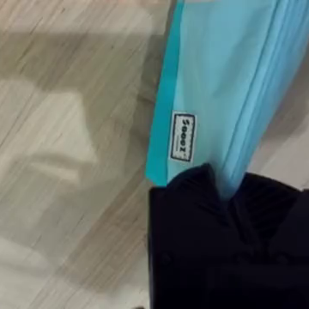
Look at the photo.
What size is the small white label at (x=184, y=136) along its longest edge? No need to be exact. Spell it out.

three centimetres

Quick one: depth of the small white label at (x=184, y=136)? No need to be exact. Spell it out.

twenty centimetres

